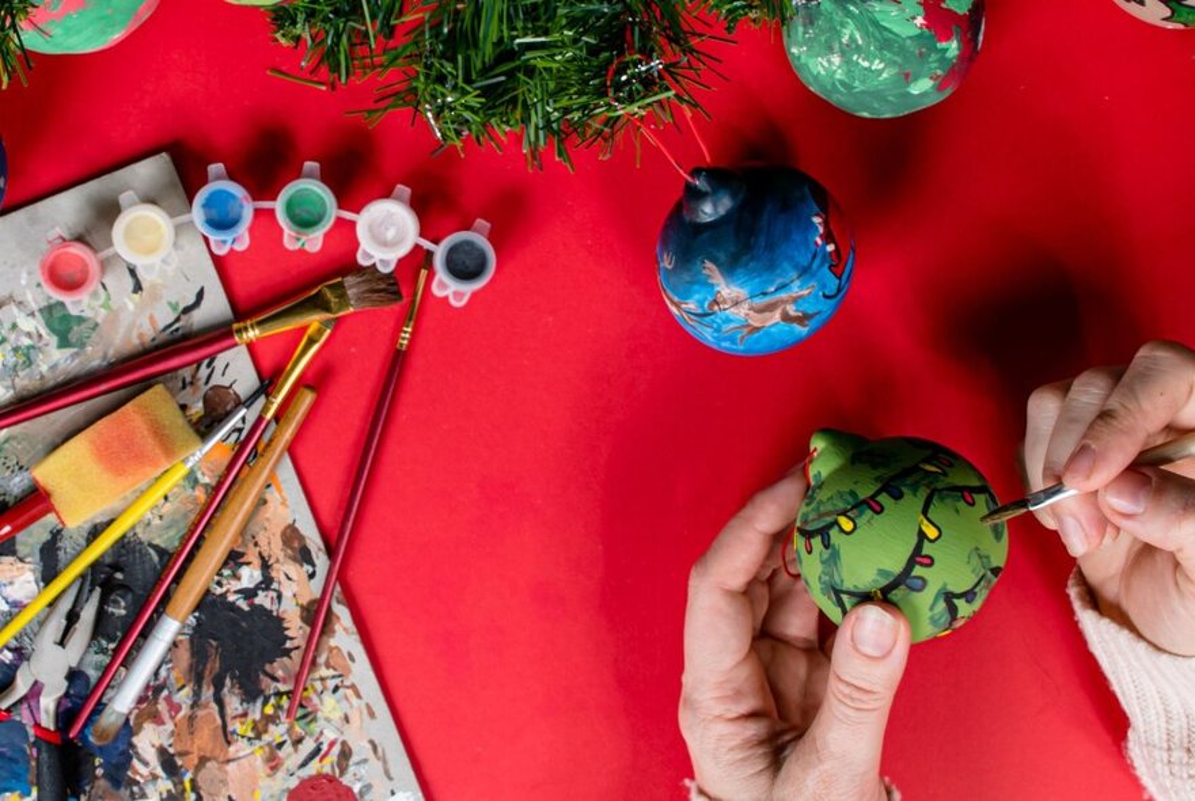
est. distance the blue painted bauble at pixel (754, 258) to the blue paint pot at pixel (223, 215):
20.3 cm
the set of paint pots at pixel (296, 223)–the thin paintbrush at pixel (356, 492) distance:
10.5 cm
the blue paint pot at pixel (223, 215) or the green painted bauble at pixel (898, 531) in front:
The green painted bauble
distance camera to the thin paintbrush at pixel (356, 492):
61.3 cm
